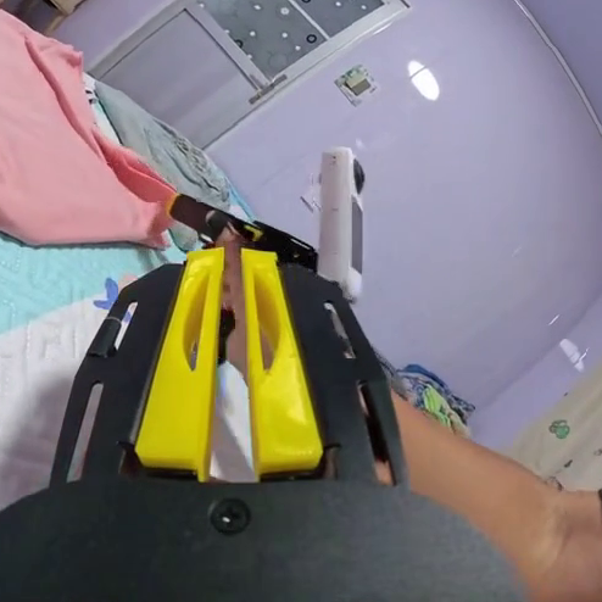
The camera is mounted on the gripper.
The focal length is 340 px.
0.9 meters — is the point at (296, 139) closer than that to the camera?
no

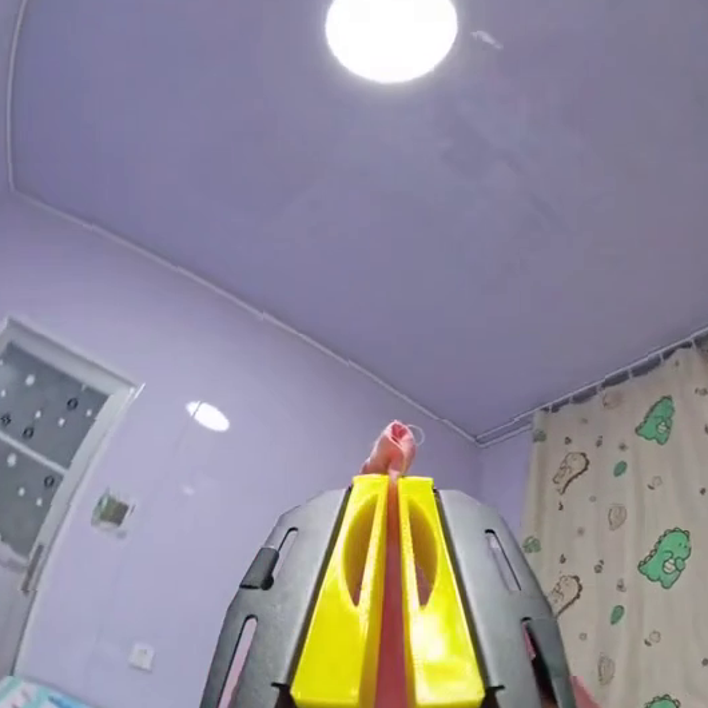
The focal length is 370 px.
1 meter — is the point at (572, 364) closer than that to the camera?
no

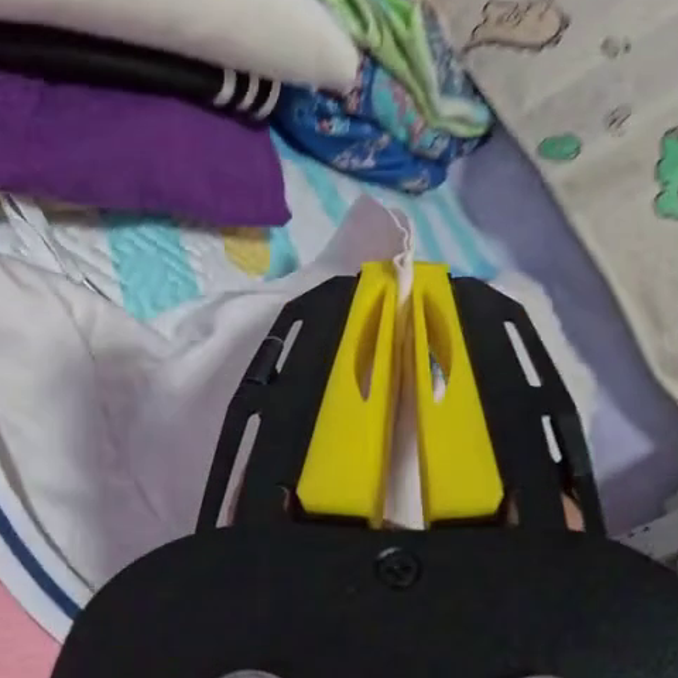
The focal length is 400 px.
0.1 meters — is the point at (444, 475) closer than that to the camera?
yes

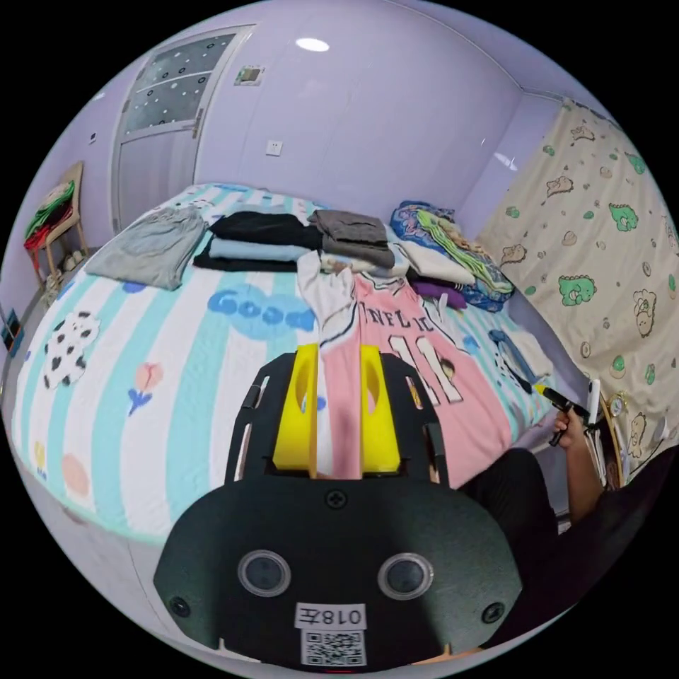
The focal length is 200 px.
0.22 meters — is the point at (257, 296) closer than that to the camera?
no

